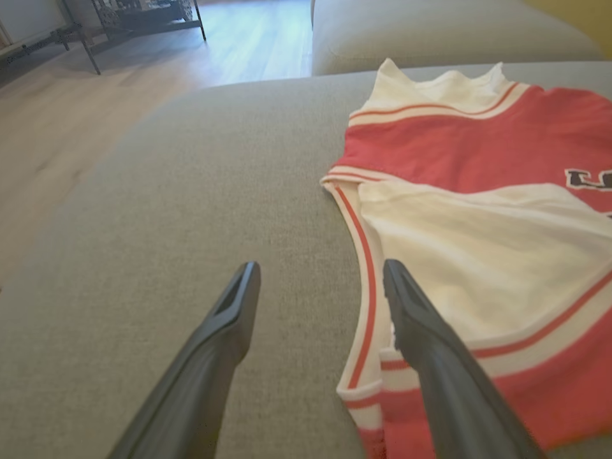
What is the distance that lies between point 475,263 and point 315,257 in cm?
8.6

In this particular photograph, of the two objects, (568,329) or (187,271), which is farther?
(187,271)

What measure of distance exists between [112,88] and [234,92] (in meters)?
1.55

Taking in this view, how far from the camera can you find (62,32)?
7.363ft

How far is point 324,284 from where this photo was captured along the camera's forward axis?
0.17m

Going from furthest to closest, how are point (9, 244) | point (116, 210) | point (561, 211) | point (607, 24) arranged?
1. point (9, 244)
2. point (607, 24)
3. point (116, 210)
4. point (561, 211)

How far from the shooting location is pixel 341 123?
0.943 feet

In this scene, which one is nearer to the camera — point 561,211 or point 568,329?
point 568,329

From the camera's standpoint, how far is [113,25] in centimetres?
231.4

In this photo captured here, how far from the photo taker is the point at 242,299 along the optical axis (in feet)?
0.29

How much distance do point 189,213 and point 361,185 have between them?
0.399ft

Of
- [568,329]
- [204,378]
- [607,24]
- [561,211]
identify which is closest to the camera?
[204,378]

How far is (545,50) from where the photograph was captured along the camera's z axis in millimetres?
555

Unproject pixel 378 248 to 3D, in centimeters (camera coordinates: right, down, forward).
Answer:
(4.2, 1.1, 17.8)

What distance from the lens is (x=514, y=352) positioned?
0.12m

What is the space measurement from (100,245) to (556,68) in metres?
0.50

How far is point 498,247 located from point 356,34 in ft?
2.00

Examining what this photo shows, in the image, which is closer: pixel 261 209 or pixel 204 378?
pixel 204 378

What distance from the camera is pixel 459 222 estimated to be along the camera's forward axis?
17.0 centimetres

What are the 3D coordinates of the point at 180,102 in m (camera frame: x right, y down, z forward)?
(-0.156, -0.157, 0.397)

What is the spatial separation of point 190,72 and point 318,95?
158.7 centimetres

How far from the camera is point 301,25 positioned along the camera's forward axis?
7.257 ft

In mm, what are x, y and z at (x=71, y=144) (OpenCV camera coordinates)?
(-867, -316, 1180)
